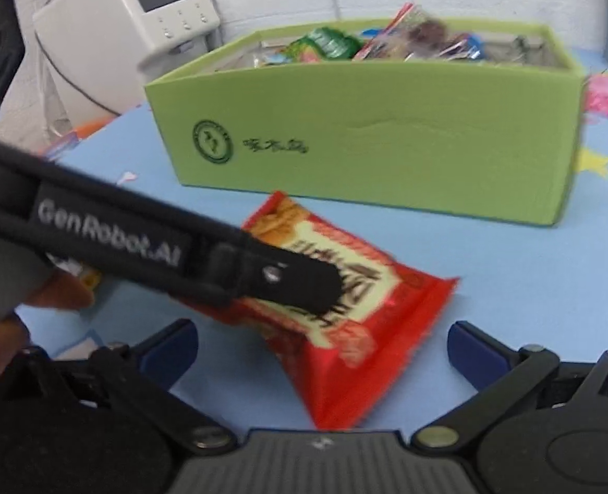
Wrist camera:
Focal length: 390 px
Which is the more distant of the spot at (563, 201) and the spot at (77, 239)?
The spot at (563, 201)
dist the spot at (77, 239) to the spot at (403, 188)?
18.2 centimeters
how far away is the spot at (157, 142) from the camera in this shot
40.3 centimeters
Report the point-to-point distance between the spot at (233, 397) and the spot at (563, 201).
19.2 centimeters
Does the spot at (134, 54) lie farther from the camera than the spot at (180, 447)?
Yes
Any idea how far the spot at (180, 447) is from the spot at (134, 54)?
78.6 centimeters
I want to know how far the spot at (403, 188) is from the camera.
21.8 centimeters
